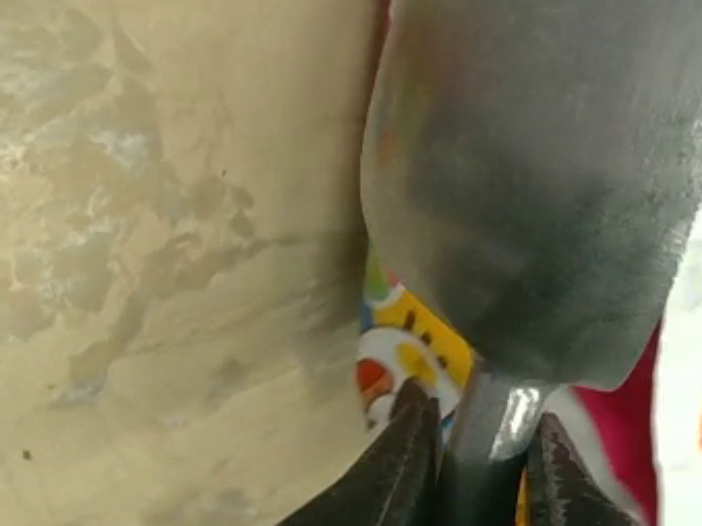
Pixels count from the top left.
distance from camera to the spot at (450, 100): 10.7 centimetres
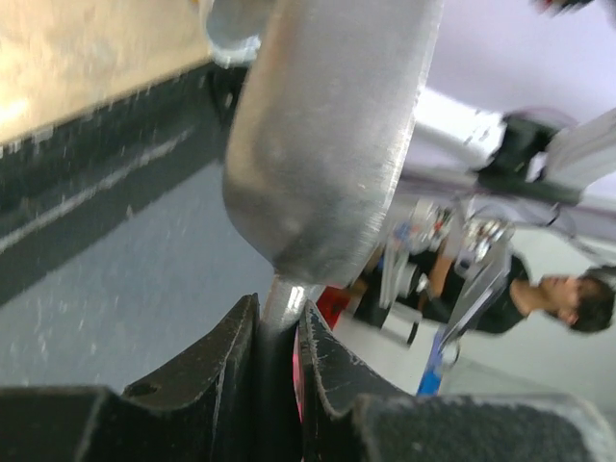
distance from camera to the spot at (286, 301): 11.2 centimetres
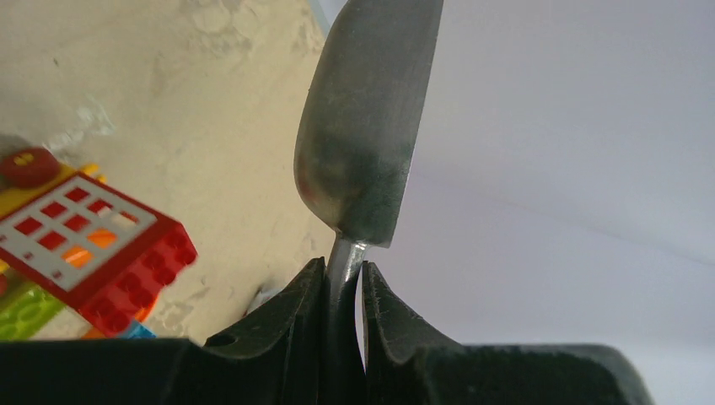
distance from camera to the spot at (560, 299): 84.2 centimetres
